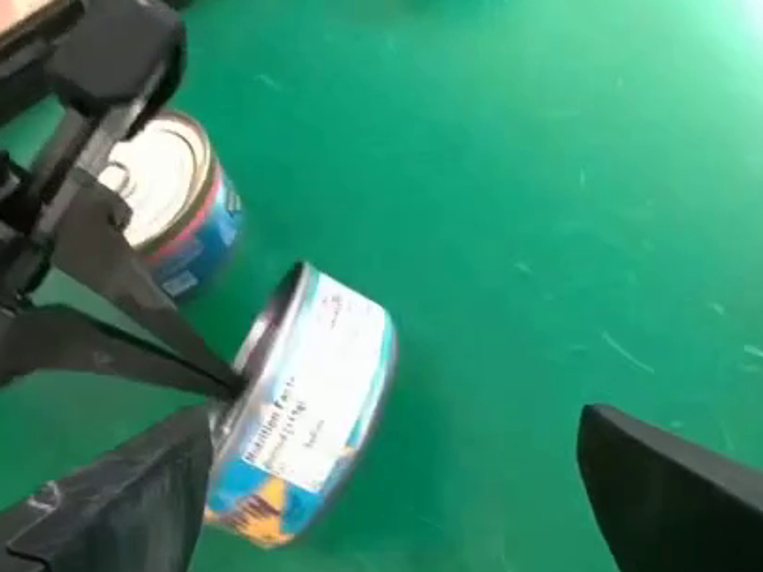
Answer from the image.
### How much do the fingers need to go left or right to get in line with the can seen at (314, 362) in centimeters? Roughly is fine.
Left 2 cm.

### What is the forward (approach-axis) distance from the jaw tips to the can seen at (314, 362) in centimeters? Roughly is fine.
Roughly 7 cm.

